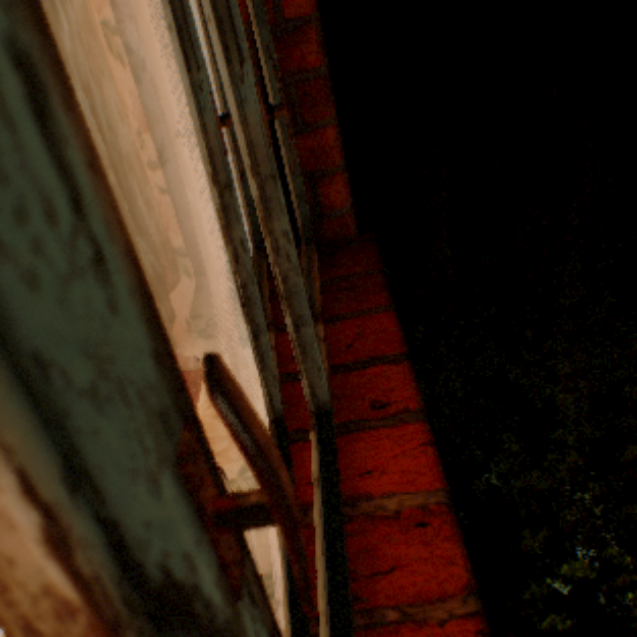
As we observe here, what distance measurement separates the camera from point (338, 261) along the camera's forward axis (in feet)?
6.58

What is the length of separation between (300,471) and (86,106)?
94cm

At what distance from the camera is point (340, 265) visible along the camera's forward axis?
1.98 m

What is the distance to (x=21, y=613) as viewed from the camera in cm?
23

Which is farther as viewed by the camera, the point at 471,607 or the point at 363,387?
the point at 363,387

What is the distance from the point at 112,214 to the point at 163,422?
0.29ft

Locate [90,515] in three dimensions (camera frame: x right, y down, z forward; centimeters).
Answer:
(-9, 8, 24)

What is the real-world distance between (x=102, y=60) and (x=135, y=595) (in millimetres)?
1588

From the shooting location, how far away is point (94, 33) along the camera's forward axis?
1591mm

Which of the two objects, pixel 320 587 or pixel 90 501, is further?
pixel 320 587

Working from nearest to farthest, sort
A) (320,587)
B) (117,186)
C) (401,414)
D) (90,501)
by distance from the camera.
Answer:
(90,501) < (320,587) < (401,414) < (117,186)

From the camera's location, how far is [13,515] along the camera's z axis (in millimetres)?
206

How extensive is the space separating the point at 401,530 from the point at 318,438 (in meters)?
0.26

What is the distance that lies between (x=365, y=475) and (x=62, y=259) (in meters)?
1.03

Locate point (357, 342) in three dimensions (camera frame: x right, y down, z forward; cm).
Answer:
(8, 7, 158)

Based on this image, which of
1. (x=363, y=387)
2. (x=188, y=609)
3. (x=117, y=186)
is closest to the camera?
(x=188, y=609)

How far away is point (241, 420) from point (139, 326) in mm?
57

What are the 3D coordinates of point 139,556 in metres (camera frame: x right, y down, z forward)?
(-0.08, 0.10, 0.26)

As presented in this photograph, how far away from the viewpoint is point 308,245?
208 cm

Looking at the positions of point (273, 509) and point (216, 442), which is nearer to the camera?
point (273, 509)

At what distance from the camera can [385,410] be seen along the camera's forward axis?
1.33 metres

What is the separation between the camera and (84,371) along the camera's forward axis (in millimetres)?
215

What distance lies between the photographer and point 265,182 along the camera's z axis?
3.56 ft
